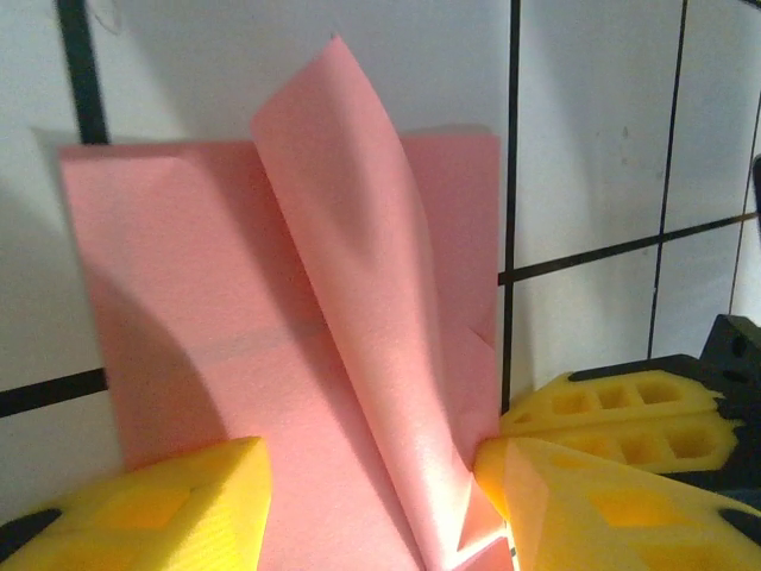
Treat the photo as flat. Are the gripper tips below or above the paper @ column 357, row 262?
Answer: Below
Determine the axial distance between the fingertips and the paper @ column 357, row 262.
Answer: 1.3 cm
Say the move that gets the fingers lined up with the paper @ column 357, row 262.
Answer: Left by 0.5 cm / up by 3.7 cm
